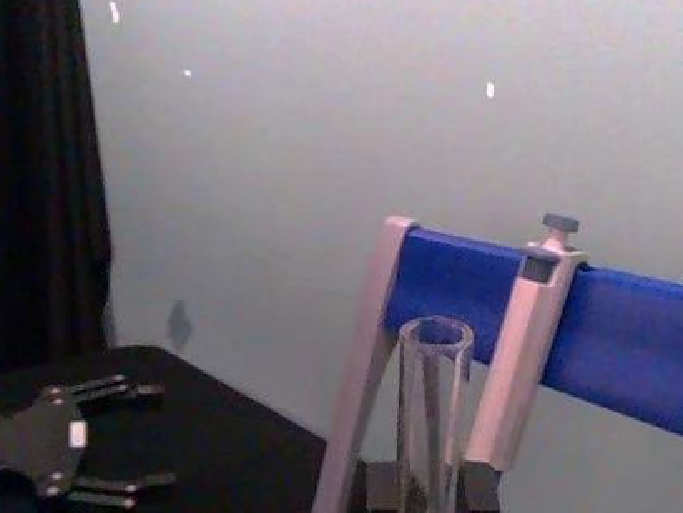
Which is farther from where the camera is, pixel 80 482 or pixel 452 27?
pixel 452 27

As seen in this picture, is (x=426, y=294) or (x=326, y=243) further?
(x=326, y=243)

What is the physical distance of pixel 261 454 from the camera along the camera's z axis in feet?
2.165

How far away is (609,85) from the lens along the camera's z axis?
0.418m

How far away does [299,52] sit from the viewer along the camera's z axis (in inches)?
25.33

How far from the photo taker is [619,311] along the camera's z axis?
0.316m

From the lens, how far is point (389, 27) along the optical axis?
55.3 cm

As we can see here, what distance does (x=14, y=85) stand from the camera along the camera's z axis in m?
0.957

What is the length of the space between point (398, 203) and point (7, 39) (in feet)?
2.220

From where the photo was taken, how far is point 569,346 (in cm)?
33.1

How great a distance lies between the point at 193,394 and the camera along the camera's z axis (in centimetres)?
79.7

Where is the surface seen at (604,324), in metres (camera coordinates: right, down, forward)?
(0.133, 0.034, 0.320)

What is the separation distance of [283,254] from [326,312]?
0.085 meters

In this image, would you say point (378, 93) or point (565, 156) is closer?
point (565, 156)

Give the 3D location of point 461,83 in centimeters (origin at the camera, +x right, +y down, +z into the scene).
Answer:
(9.3, -13.4, 50.6)

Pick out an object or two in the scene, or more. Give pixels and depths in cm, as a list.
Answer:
- test tube (434,424): 13.7 cm

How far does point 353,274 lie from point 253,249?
0.162 metres

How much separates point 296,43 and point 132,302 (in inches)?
20.63
